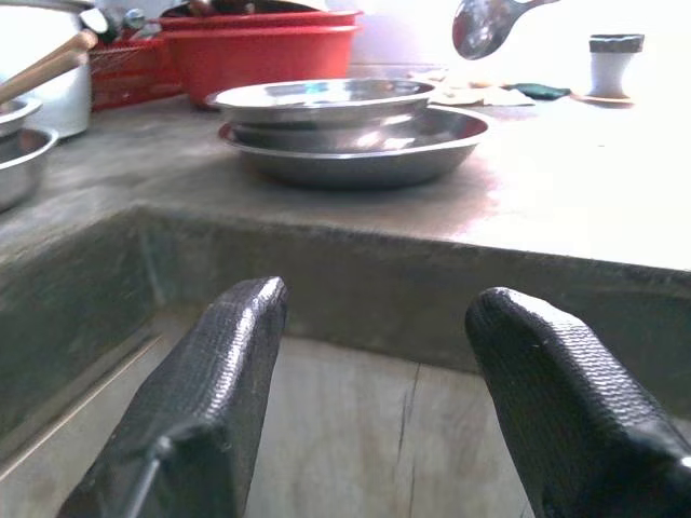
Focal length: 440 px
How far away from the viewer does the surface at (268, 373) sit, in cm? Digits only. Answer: 8.6
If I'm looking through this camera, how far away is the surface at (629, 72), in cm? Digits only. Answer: 51.8
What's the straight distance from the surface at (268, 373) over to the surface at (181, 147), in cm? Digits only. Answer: 34.1
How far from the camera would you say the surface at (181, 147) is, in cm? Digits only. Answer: 37.8
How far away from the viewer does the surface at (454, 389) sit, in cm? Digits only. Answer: 26.4
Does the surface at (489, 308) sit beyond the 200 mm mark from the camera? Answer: no
